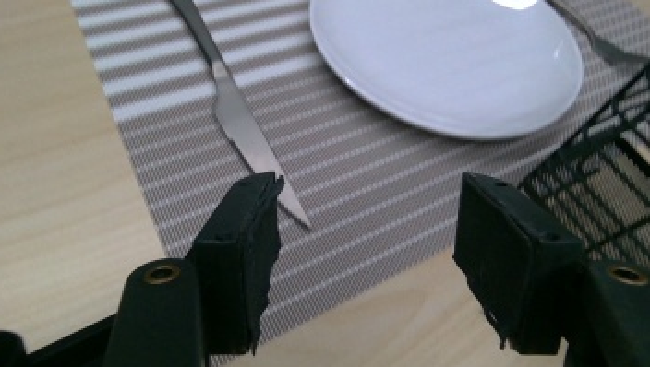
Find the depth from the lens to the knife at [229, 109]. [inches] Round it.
10
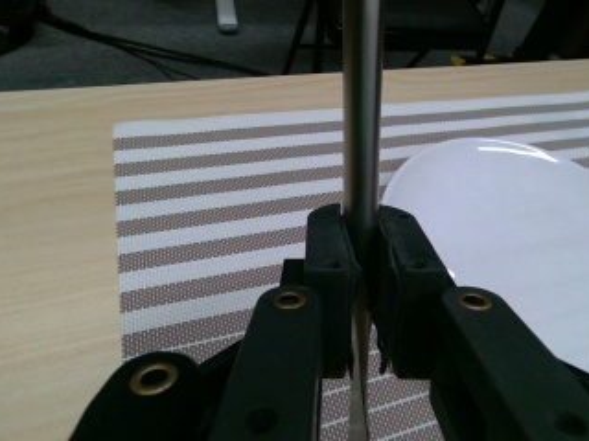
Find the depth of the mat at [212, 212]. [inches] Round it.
10
